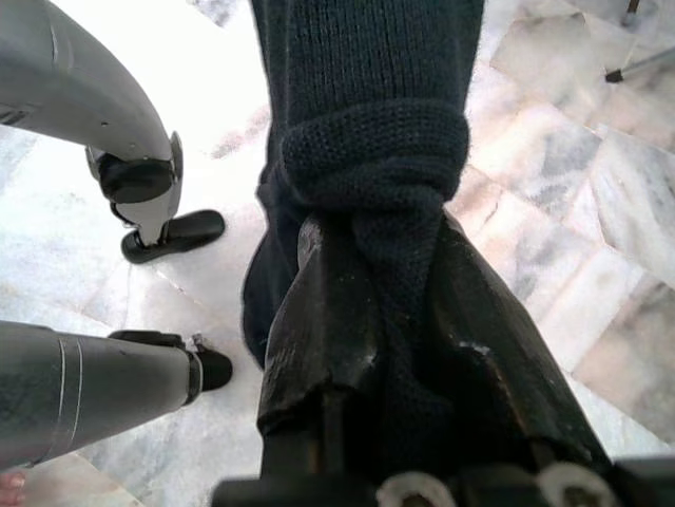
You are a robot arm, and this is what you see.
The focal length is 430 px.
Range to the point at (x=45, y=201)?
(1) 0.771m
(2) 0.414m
(1)
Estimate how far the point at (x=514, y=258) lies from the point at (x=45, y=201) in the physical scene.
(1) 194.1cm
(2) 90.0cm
(2)
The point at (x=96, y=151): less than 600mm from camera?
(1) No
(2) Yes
(2)
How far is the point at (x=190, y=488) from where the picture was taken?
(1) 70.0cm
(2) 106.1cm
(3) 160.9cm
(1)
